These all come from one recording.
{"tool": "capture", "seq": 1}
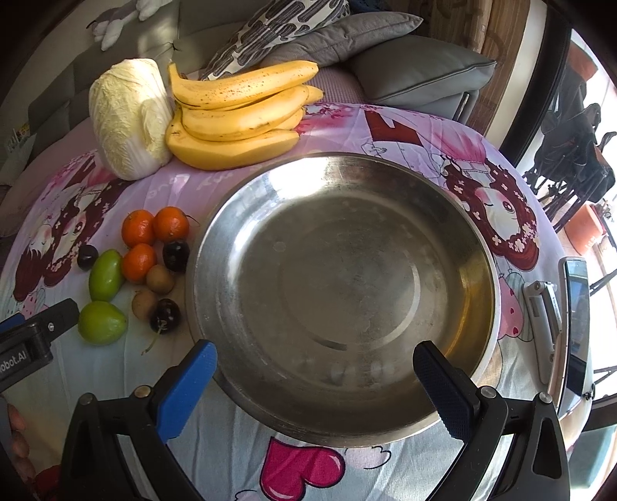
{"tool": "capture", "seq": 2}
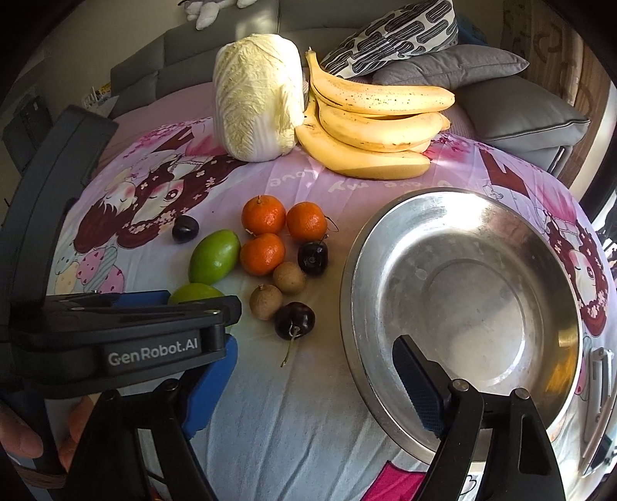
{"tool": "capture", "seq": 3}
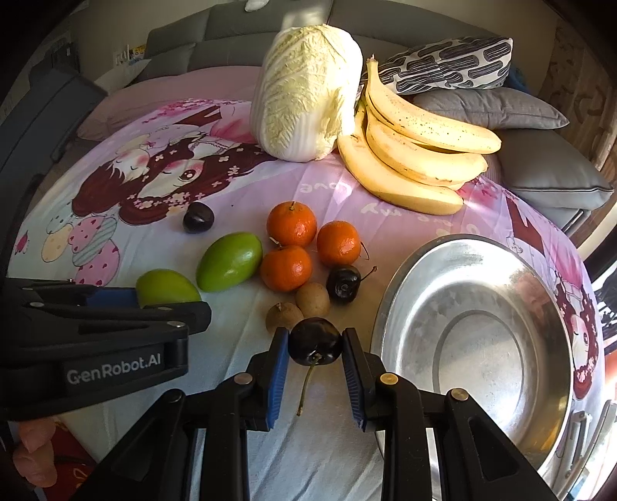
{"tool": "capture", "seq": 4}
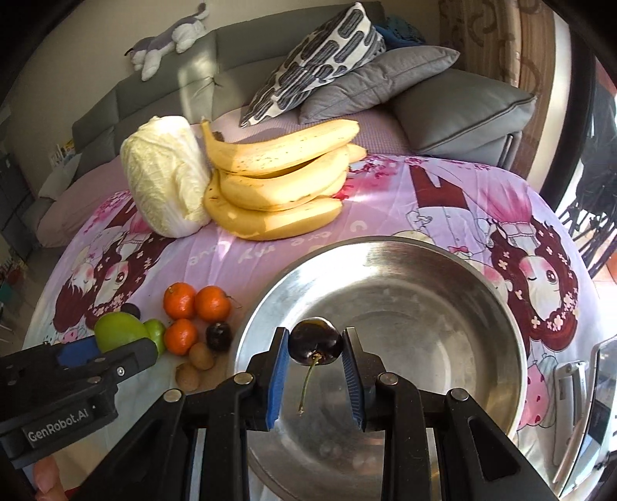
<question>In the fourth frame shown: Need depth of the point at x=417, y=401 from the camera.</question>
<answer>approx. 6.2 cm</answer>
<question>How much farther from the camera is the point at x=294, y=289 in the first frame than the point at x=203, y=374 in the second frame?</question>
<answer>10.0 cm</answer>
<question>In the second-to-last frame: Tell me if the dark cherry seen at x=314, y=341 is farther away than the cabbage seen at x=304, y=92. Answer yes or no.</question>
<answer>no</answer>
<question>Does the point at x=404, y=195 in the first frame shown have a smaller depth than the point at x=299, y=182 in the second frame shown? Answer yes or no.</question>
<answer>yes</answer>
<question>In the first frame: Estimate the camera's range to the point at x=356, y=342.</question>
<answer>approx. 16.0 cm</answer>
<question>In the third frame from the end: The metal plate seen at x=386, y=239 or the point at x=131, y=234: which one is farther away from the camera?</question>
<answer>the point at x=131, y=234</answer>
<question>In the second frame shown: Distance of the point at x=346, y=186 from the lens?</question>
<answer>approx. 24.6 cm</answer>
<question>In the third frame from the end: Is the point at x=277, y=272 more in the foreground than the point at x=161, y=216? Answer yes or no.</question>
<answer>yes</answer>
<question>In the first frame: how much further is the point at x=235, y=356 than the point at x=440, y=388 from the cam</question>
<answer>approx. 6.3 cm</answer>
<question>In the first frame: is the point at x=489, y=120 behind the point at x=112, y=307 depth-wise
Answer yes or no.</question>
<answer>yes</answer>
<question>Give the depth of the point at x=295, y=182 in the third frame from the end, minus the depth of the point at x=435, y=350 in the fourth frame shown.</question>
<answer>7.3 cm</answer>
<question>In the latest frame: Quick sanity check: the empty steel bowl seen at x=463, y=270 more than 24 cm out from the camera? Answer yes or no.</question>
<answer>no</answer>
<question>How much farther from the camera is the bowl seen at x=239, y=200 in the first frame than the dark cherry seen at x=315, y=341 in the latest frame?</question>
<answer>7.2 cm</answer>
